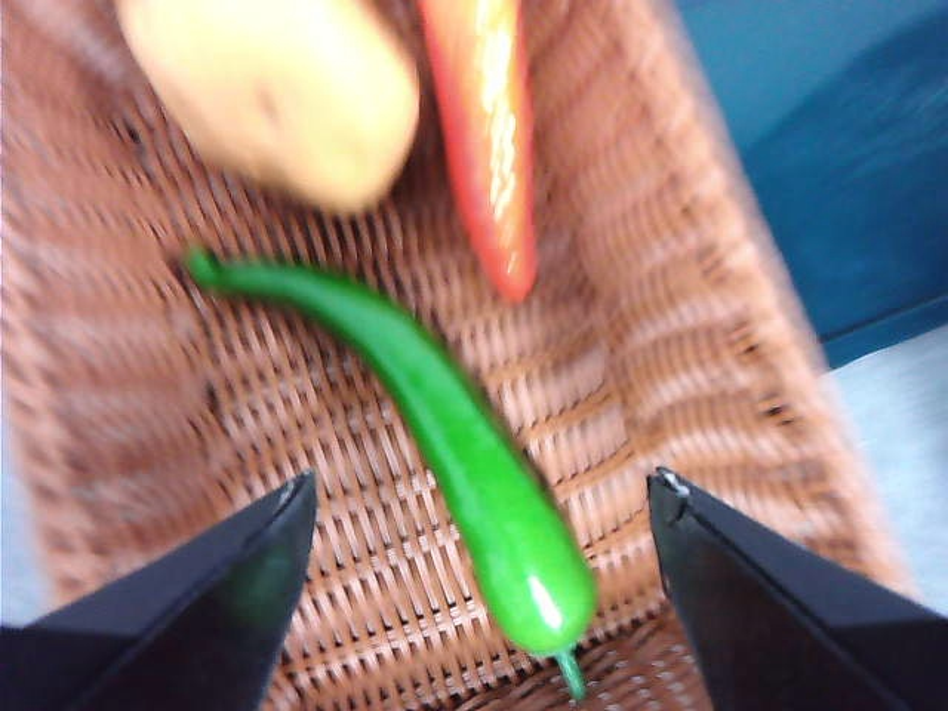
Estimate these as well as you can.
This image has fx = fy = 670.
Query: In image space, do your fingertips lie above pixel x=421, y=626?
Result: yes
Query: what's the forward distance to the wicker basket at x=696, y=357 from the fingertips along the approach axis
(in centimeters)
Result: roughly 7.4 centimeters
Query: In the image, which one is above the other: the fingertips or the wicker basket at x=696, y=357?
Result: the wicker basket at x=696, y=357
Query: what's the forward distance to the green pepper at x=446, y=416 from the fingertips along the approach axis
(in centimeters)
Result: roughly 6.8 centimeters
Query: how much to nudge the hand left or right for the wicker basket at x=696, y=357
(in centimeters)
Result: right by 6.4 centimeters
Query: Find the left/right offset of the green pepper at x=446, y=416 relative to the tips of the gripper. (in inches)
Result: left by 0.5 inches
